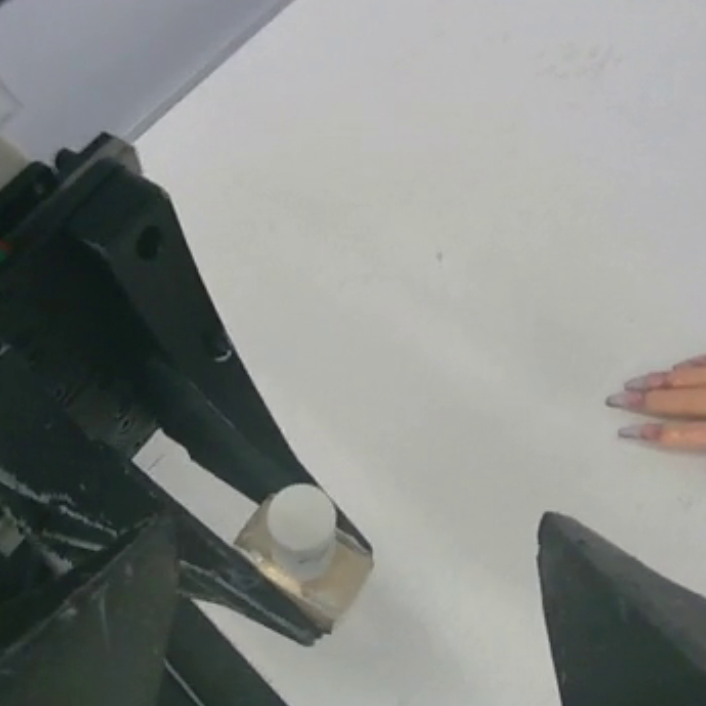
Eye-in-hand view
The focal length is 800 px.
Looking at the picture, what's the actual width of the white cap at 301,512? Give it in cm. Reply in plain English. Width-wise, the white cap at 301,512 comes in at 1.4 cm.
